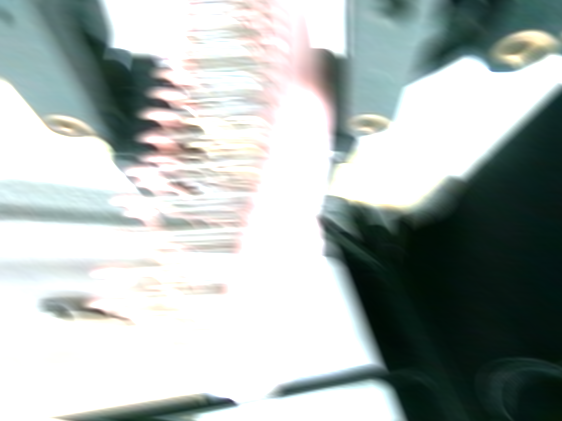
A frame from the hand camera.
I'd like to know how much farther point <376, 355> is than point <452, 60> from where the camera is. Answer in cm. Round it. It's 128 centimeters deeper.
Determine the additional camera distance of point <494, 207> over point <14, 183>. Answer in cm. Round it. 21 centimeters, approximately.
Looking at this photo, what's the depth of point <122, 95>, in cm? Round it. Roughly 8 centimeters from the viewpoint.
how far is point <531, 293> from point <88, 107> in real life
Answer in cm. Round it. ~143 centimeters
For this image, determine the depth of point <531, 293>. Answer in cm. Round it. The depth is 120 centimeters.
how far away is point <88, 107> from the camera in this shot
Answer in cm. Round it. Looks like 7 centimeters.
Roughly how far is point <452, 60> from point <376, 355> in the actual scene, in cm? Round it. Best guess: 142 centimeters.
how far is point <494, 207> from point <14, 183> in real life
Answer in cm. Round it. Looks like 158 centimeters.
